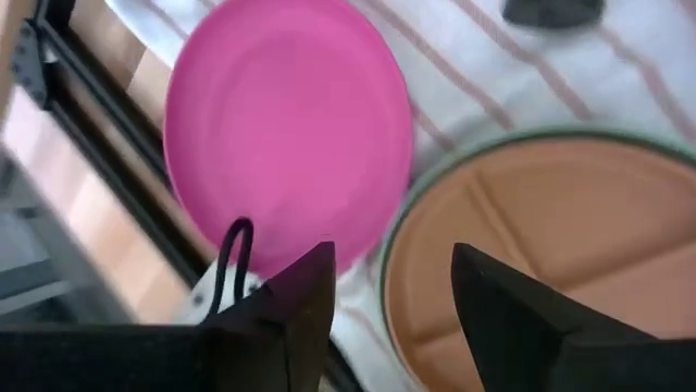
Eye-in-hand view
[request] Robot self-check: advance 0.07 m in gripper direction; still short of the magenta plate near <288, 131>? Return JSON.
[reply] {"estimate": true}
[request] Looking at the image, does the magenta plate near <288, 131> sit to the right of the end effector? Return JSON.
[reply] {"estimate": false}
